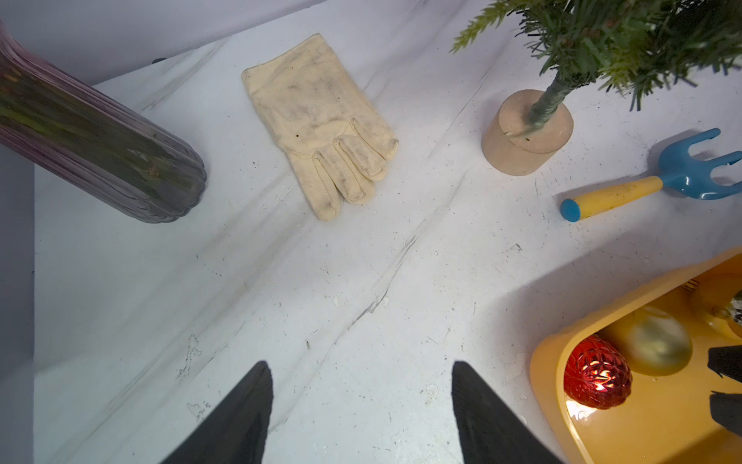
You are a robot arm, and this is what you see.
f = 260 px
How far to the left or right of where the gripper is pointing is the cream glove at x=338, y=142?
left by 1.4 inches
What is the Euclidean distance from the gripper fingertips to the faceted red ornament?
9.5 inches
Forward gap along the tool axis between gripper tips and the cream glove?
11.2 inches
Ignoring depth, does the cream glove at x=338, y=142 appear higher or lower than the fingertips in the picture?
higher
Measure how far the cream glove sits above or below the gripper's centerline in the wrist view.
up by 1.1 inches
